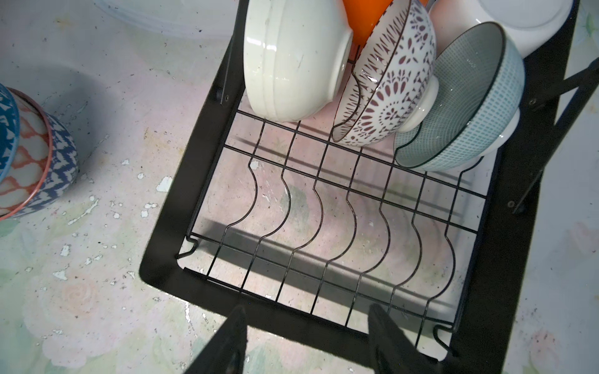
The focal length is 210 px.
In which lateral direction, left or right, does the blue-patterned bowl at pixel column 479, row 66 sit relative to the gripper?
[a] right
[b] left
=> [a]
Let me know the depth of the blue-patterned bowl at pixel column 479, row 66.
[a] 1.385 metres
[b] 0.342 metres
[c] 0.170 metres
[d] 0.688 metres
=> [c]
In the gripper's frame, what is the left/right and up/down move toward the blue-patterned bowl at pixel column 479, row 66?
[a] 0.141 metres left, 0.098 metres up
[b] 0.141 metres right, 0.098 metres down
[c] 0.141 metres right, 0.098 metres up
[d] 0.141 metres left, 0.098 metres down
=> [c]
